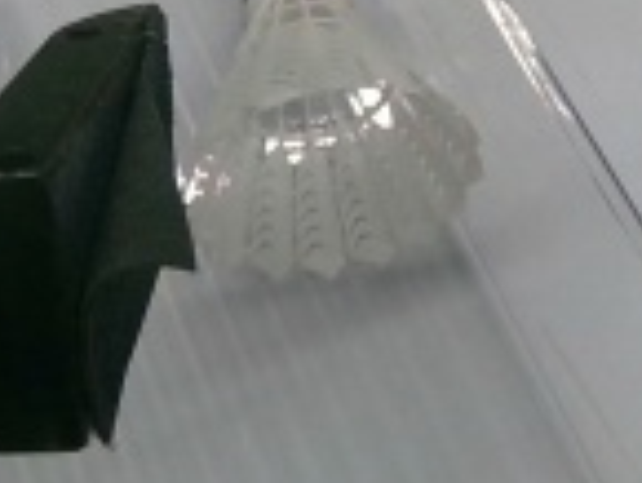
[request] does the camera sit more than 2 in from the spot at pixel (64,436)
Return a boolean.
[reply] True
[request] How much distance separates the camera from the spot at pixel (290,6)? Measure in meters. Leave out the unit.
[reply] 0.211
